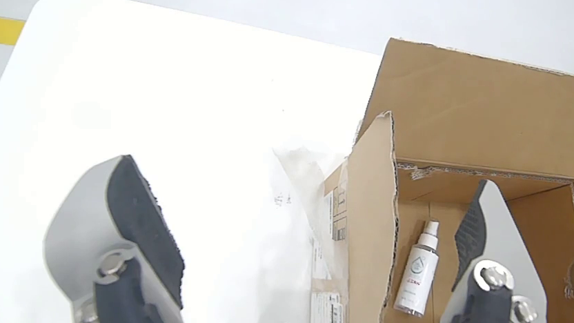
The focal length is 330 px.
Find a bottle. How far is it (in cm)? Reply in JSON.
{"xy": [417, 281], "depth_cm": 45.1}
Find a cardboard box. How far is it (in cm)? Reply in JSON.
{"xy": [448, 119], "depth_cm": 32.4}
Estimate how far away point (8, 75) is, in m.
0.435
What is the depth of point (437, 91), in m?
0.302
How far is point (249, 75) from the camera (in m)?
0.518
